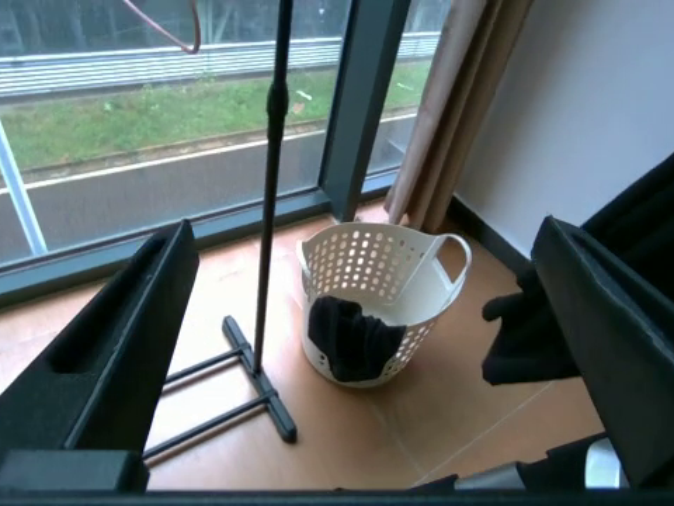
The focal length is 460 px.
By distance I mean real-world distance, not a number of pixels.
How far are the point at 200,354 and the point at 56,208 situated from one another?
0.56m

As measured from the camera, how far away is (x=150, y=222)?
4.786 ft

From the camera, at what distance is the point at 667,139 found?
1218 millimetres

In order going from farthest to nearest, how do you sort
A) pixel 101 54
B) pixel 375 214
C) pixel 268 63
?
pixel 375 214 → pixel 268 63 → pixel 101 54

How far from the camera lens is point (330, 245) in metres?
1.30

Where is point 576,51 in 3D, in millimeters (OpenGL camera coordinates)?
(701, 592, -1345)

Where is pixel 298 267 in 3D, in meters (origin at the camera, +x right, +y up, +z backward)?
(-0.135, -0.050, -1.574)

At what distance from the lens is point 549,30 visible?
4.573 feet

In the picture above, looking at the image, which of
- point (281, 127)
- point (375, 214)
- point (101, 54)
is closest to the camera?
point (281, 127)

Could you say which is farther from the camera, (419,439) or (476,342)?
(476,342)

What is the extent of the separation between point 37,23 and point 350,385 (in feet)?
3.71

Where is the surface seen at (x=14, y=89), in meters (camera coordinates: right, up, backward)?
(-0.728, 0.370, -1.022)

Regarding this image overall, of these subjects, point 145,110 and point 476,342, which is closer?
point 145,110

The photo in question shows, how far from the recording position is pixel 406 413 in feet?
4.10

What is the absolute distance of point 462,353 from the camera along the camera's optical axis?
1431mm

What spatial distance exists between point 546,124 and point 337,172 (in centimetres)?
71.2

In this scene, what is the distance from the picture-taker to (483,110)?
1500 mm

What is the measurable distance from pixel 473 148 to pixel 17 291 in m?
1.55

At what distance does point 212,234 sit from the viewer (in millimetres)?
1508

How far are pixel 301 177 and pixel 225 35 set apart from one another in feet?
2.00

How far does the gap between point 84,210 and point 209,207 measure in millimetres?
387

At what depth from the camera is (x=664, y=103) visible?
1.20 metres

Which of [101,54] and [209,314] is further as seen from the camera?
[209,314]
